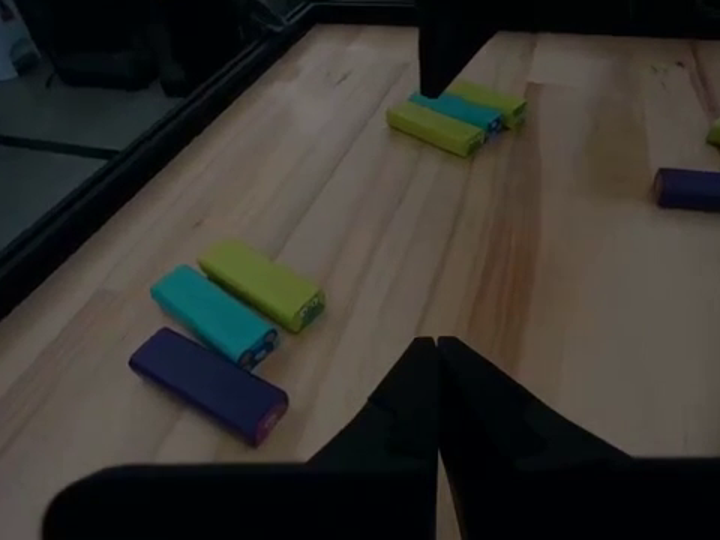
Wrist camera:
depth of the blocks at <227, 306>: 248 millimeters
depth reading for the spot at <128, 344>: 257 millimeters
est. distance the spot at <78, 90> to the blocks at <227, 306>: 2854 millimeters
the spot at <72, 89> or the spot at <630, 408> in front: the spot at <630, 408>
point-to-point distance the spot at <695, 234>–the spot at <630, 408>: 128 millimeters
